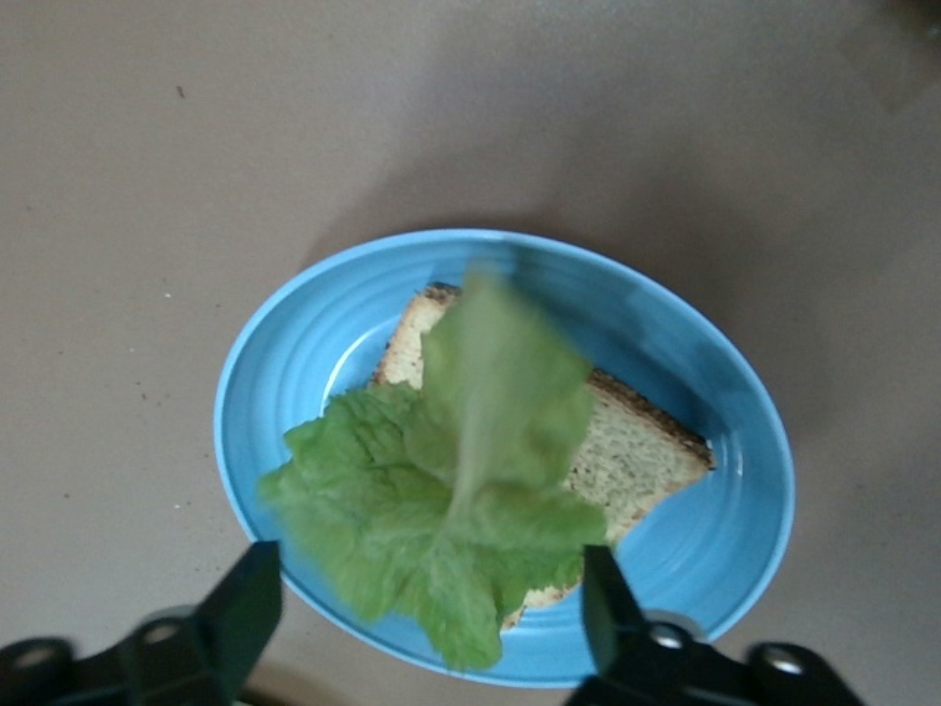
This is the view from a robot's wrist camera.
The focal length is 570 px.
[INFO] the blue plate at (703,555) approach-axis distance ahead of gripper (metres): 0.028
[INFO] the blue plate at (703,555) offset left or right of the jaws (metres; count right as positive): +0.090
